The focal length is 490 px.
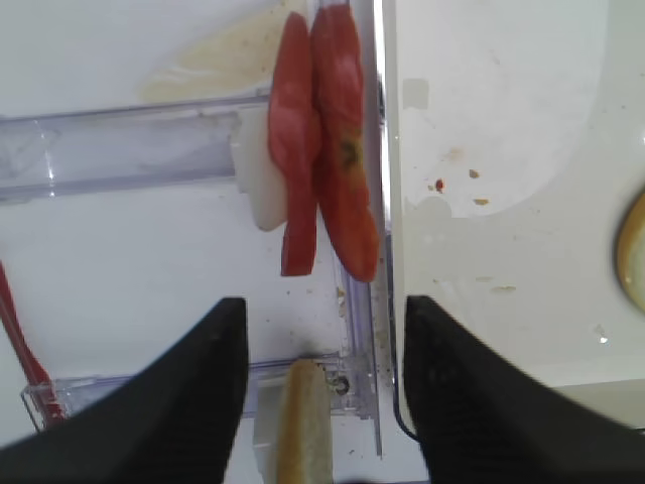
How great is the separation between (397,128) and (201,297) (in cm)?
12.4

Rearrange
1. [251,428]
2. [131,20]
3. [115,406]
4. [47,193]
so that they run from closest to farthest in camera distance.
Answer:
[115,406], [131,20], [47,193], [251,428]

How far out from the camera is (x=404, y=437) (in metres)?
0.284

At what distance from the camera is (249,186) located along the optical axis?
0.164 m

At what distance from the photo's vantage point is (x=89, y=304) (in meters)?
0.242

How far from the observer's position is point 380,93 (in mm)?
200

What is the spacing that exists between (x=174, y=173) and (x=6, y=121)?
0.069 metres

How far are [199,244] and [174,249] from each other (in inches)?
0.46

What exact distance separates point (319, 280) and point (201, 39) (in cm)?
11.9

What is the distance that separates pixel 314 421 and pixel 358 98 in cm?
12.8

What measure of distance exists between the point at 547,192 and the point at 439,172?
0.161 feet

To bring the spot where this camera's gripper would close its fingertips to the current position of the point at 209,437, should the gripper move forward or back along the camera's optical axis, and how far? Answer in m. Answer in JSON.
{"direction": "back", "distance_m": 0.036}

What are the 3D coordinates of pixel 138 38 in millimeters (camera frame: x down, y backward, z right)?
(-69, -192, -71)

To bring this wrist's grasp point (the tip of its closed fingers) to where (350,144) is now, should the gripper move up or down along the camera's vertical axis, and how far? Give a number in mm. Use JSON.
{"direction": "up", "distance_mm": 51}

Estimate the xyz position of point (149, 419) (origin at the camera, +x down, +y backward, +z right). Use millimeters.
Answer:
(27, -67, -23)

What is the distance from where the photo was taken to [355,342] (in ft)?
0.837

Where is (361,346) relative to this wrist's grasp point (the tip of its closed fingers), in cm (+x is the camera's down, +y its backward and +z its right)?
(3.8, -13.5, 1.9)

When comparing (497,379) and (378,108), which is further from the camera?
(378,108)

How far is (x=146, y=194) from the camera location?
219mm

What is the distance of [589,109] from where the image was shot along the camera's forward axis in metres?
0.203

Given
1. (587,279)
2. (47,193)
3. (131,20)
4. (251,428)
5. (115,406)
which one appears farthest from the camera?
(251,428)

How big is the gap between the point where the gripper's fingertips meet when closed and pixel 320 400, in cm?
11.0

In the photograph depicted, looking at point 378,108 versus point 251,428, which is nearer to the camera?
point 378,108

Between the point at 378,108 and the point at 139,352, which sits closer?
the point at 378,108

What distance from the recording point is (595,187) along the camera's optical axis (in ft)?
0.714

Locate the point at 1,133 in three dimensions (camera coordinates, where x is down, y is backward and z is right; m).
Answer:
(-0.035, -0.206, -0.133)

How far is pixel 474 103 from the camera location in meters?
0.202
